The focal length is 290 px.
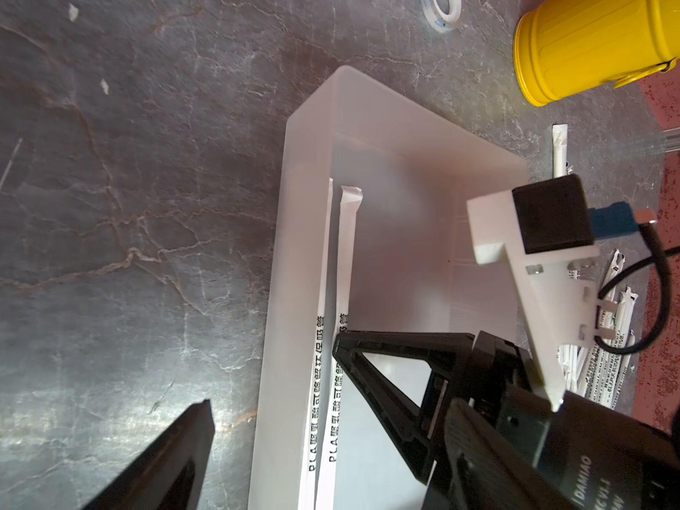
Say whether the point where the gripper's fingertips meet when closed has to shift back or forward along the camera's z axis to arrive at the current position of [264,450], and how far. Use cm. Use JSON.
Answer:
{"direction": "forward", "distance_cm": 6.2}

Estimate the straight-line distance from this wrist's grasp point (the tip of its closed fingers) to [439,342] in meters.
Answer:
0.082

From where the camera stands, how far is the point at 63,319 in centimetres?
12.2

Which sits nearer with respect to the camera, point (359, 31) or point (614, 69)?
point (359, 31)

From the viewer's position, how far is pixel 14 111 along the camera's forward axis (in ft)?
0.365

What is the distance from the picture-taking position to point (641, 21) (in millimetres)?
238

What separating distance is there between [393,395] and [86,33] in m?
0.227

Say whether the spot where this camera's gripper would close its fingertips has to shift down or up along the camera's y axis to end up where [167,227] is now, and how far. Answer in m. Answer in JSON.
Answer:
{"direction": "up", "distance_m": 0.063}

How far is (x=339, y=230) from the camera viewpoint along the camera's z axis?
18.8cm

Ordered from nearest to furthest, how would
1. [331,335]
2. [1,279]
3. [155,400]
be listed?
[1,279] → [155,400] → [331,335]

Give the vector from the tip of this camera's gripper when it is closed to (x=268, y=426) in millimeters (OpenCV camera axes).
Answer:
(-35, 39, 62)

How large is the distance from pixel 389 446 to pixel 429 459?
0.093 m

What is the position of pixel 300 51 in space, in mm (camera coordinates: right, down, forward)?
(-26, -121, 179)

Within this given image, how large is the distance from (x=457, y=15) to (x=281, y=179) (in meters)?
0.216

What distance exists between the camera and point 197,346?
15.2 cm

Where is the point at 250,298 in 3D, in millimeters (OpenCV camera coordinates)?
(-53, 24, 167)

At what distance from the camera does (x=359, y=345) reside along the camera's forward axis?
0.177 meters

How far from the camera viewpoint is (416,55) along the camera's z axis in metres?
0.234

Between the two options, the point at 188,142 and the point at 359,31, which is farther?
the point at 359,31

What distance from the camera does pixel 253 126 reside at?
16.5cm

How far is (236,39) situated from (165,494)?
0.630ft

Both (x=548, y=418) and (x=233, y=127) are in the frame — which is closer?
(x=548, y=418)

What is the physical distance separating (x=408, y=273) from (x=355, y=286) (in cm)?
5.2

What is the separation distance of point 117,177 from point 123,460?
129 mm

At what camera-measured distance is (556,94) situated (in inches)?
12.50

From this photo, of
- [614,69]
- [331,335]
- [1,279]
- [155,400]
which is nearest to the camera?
[1,279]

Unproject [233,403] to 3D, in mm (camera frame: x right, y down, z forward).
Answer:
(-62, 80, 164)
